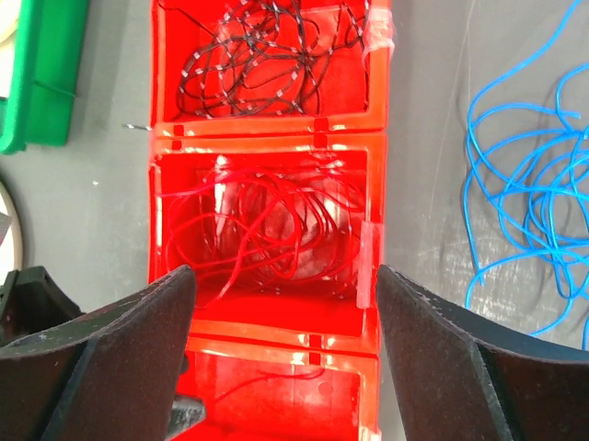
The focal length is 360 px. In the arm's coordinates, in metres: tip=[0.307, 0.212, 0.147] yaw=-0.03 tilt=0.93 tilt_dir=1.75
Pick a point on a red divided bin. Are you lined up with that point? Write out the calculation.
Red divided bin: pixel (304, 294)
Where the gripper would land if lowered vertically: (334, 255)
Gap right in the image ~ -0.023 m
Gap up in the image ~ -0.031 m
Image right, in the arm's axes = (cos(yaw), sin(yaw)) = (cos(-0.03), sin(-0.03)) = (1.000, -0.030)
Image up, in the arm's axes = (-sin(yaw), cos(yaw)) = (0.030, 1.000)
Move = gap right * image right + gap up * image up = -0.023 * (1.000, -0.030) + (-0.031) * (0.030, 1.000) = (-0.024, -0.030) m
Target = tip + move = (0.307, 0.212) + (-0.024, -0.030) = (0.283, 0.182) m
Length of the move = sqrt((-0.024)**2 + (-0.030)**2) = 0.038 m
Lined up (within 0.02 m)? 0.038 >= 0.02, so no
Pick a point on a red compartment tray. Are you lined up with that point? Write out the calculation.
Red compartment tray: pixel (322, 312)
Where the gripper would land if lowered vertically: (334, 255)
Gap right in the image ~ -0.002 m
Gap up in the image ~ -0.035 m
Image right, in the arm's axes = (cos(yaw), sin(yaw)) = (cos(-0.03), sin(-0.03)) = (1.000, -0.030)
Image up, in the arm's axes = (-sin(yaw), cos(yaw)) = (0.030, 1.000)
Move = gap right * image right + gap up * image up = -0.002 * (1.000, -0.030) + (-0.035) * (0.030, 1.000) = (-0.003, -0.035) m
Target = tip + move = (0.307, 0.212) + (-0.003, -0.035) = (0.304, 0.177) m
Length of the move = sqrt((-0.003)**2 + (-0.035)**2) = 0.035 m
Lined up (within 0.02 m)? 0.035 >= 0.02, so no
